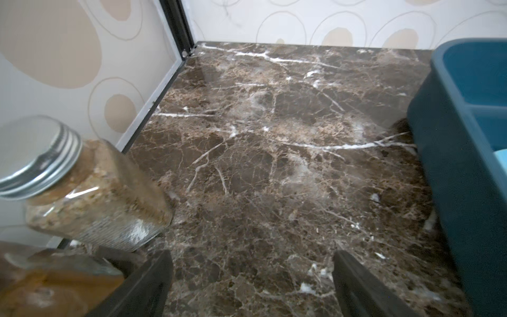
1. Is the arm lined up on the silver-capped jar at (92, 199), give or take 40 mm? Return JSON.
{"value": false}
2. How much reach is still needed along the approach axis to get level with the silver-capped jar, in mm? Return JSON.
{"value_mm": 22}
